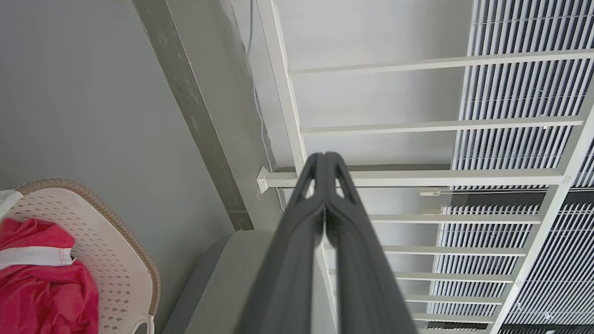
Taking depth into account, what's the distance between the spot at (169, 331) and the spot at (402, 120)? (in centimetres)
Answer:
Approximately 94.2 cm.
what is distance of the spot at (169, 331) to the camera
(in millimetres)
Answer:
Approximately 610 mm.
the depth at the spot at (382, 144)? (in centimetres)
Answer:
Approximately 110.4 cm.
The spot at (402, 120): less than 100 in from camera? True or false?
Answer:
True.
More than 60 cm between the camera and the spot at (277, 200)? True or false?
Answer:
True.
